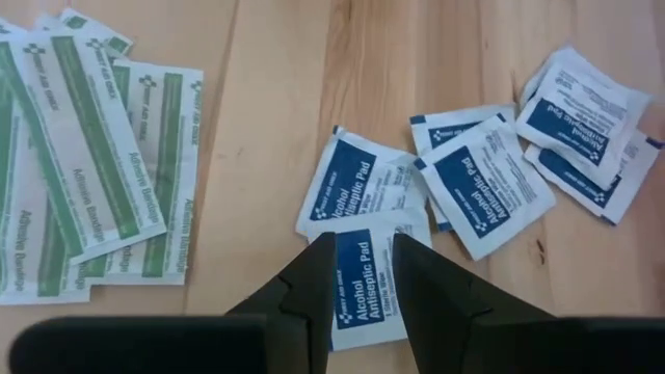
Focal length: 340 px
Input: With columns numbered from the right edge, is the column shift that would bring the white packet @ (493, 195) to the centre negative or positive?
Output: positive
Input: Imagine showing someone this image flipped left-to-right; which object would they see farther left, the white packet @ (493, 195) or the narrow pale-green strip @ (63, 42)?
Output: the white packet
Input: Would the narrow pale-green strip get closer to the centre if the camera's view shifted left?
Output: yes
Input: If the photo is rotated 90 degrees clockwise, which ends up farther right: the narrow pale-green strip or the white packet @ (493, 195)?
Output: the narrow pale-green strip
